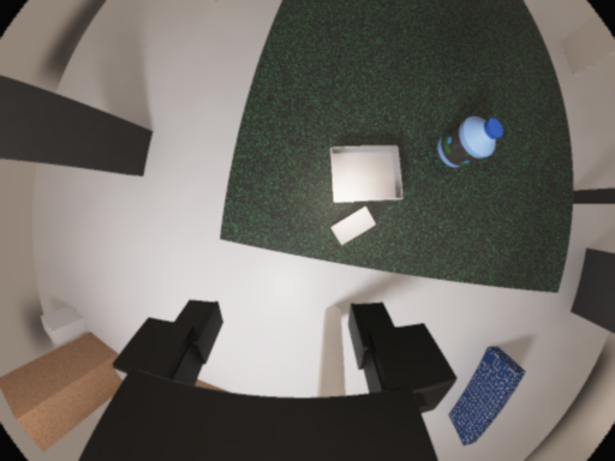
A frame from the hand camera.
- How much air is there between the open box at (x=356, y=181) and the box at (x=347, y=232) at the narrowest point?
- roughly 0.4 inches
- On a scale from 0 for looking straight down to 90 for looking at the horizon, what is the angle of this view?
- roughly 7 deg
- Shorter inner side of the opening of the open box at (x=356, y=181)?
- roughly 3.5 inches
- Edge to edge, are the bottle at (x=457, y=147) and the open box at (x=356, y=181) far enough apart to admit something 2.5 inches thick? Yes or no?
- yes
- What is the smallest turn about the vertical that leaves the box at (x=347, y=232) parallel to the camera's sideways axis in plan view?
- roughly 31 deg
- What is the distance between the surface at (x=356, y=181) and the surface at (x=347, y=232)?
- roughly 3.7 inches
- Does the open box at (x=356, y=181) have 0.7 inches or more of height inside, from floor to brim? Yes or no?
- yes
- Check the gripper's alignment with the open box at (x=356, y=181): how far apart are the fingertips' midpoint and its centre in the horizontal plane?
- roughly 5.6 inches
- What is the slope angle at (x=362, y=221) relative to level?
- roughly 0 deg
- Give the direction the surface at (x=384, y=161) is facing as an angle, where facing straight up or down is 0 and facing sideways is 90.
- roughly 0 deg
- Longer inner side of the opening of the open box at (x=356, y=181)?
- roughly 4.4 inches
